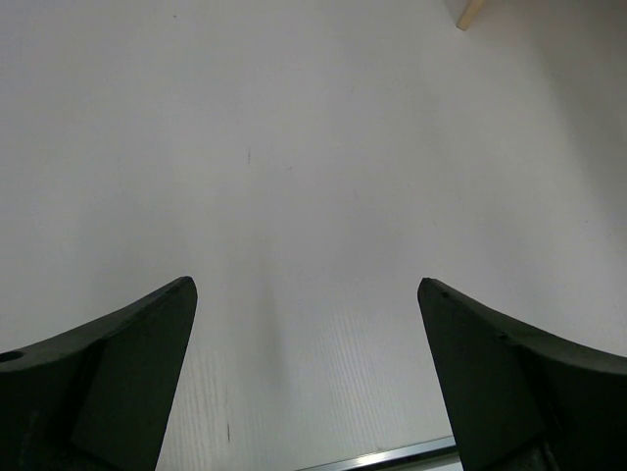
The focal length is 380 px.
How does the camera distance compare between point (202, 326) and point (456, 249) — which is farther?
point (456, 249)

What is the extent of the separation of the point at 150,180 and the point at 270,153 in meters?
0.131

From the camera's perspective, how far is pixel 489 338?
0.093 m

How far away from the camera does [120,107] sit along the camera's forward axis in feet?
1.374

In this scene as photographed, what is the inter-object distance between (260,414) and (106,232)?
0.767ft

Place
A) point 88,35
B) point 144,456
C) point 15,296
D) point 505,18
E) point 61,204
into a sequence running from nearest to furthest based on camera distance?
1. point 144,456
2. point 15,296
3. point 61,204
4. point 88,35
5. point 505,18

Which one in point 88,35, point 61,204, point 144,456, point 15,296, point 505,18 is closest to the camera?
point 144,456

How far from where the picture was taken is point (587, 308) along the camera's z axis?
0.416m

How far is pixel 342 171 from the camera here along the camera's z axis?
42.8 cm

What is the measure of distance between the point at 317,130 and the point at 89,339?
15.19 inches

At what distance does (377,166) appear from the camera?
434 mm

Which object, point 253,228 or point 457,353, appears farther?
point 253,228

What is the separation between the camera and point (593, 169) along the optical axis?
0.467 m

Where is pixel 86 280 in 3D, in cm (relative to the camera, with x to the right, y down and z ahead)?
(-22.1, 4.0, 36.6)

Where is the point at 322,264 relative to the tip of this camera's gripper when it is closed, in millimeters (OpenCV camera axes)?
(10, 7, 247)

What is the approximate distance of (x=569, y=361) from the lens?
7.1cm

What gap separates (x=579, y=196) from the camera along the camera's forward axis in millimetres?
454

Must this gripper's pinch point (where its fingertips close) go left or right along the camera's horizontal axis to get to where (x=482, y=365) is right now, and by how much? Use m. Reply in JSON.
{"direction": "right", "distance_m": 0.045}

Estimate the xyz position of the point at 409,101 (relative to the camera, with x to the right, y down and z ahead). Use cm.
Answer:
(11.6, -16.7, 46.4)

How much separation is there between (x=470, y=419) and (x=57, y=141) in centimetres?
45.9

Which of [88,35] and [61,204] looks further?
[88,35]

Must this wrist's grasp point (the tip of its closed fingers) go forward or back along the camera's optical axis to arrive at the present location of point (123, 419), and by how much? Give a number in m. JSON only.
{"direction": "back", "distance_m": 0.056}

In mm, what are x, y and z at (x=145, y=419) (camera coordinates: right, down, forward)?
(-47, 50, 104)

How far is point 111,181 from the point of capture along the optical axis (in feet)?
1.297

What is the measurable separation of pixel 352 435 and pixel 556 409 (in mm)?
326

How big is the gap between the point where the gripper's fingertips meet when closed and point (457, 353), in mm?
59

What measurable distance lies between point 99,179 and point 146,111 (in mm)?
92
